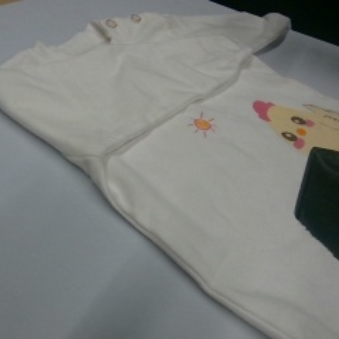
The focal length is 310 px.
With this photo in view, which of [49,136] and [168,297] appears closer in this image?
[168,297]

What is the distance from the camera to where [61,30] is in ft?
1.072

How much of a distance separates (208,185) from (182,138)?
0.152ft

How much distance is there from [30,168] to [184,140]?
114mm

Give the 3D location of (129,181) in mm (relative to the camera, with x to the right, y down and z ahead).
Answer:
(-26, 8, 191)

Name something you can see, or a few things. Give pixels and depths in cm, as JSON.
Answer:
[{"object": "shoulder", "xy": [122, 21], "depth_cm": 34.0}]

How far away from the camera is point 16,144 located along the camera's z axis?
19.4 centimetres

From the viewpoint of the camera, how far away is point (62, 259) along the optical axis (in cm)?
15.0

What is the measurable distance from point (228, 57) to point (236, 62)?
0.043 feet

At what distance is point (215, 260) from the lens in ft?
0.563

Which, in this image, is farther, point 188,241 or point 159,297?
point 188,241

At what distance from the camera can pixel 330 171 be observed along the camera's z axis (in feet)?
0.263

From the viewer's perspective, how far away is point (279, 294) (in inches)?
6.63

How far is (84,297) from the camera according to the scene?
0.141 m

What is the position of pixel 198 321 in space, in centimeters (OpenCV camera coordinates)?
(1.3, 7.2, 14.9)

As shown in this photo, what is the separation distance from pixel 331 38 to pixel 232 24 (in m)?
0.156

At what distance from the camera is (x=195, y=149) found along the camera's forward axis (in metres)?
0.234

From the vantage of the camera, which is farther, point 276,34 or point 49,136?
point 276,34
